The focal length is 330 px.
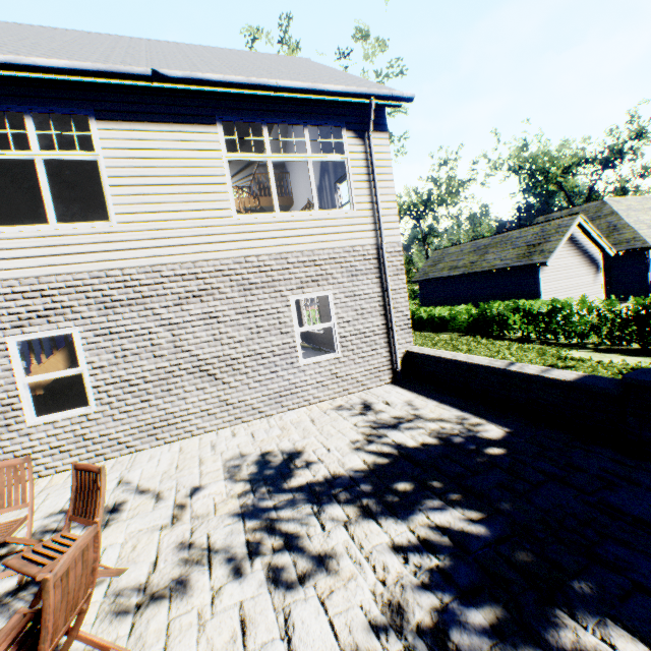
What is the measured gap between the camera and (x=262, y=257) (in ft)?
23.1

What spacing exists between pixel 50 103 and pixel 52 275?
2.96 m

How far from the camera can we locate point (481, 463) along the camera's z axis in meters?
4.31

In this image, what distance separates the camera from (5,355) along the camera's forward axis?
5559mm

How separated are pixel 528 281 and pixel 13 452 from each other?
21009mm

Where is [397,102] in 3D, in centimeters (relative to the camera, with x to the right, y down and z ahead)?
(171, -532, 775)

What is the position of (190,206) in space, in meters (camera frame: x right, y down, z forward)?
(-2.69, -2.36, 6.50)

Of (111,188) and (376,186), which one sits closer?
(111,188)

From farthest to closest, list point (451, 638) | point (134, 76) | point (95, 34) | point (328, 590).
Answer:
point (95, 34)
point (134, 76)
point (328, 590)
point (451, 638)

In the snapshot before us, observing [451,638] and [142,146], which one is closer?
[451,638]

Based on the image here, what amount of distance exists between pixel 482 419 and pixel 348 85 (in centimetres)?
781

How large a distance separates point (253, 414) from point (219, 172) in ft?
16.8

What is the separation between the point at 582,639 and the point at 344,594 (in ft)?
5.45

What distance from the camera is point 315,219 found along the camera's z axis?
744cm

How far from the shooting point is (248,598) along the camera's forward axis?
111 inches

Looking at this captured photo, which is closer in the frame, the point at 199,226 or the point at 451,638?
the point at 451,638

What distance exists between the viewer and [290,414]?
716 cm

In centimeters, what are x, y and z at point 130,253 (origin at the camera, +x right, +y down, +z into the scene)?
(-368, -136, 616)

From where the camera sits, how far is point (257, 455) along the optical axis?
17.9 ft

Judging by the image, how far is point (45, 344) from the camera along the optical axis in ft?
52.0

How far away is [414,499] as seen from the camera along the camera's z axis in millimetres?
3787

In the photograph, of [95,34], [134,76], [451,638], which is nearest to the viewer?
[451,638]

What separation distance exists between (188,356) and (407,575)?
211 inches
